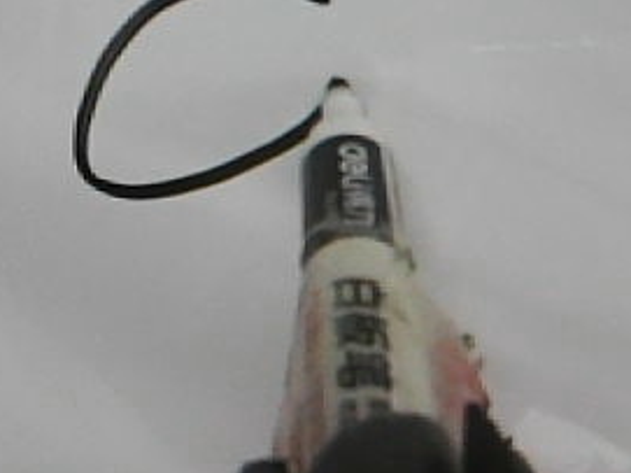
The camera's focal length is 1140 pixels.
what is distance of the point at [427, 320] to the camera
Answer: The point at [427, 320] sits about 21.0 cm away.
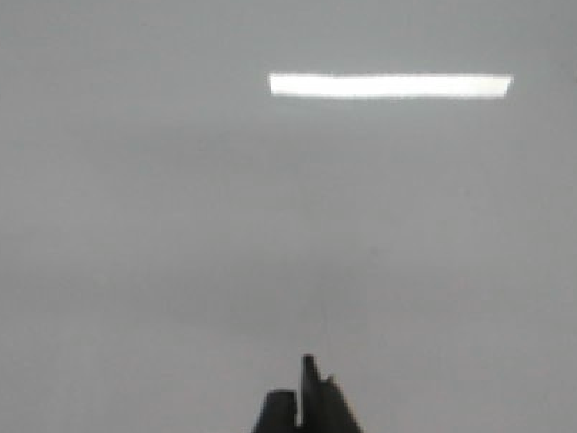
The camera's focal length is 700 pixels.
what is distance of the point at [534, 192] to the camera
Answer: The point at [534, 192] sits about 35.5 cm away.
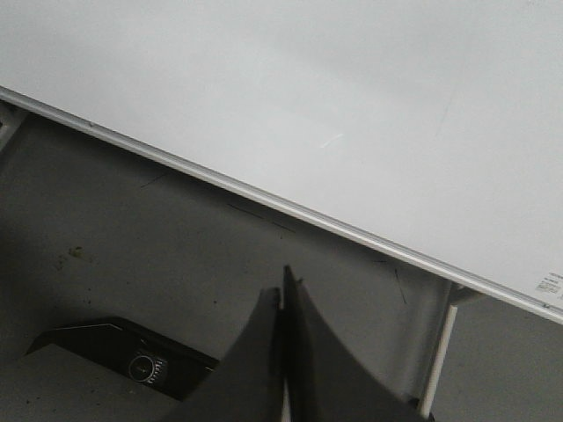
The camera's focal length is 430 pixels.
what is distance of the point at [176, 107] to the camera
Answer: The point at [176, 107] sits about 45.0 cm away.
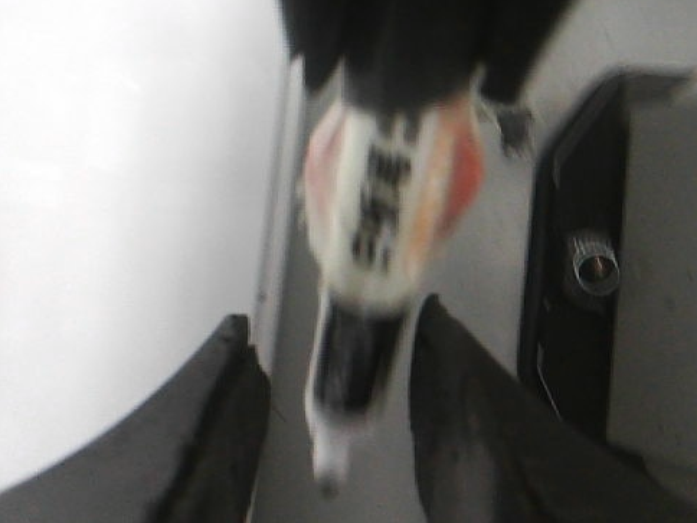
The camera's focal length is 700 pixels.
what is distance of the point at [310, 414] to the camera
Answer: The point at [310, 414] sits about 14.1 cm away.
